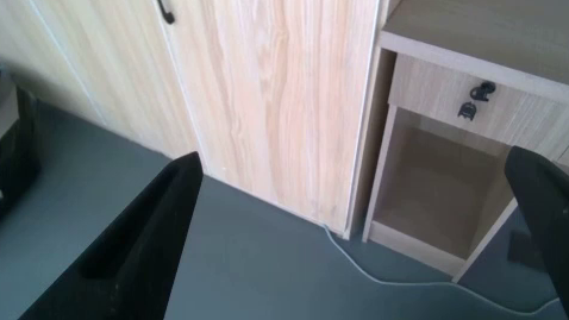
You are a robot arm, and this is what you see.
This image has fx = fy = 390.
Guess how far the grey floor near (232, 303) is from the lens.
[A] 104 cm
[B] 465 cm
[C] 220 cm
[A]

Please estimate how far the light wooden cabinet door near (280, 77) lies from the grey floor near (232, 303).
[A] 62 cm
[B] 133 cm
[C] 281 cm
[A]

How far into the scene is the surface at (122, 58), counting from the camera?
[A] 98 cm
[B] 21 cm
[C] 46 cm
[A]

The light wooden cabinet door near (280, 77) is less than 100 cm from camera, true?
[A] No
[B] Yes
[B]

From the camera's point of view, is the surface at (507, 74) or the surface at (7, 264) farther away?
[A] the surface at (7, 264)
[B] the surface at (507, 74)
[A]

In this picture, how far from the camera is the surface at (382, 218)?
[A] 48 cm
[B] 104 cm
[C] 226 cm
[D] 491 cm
[B]

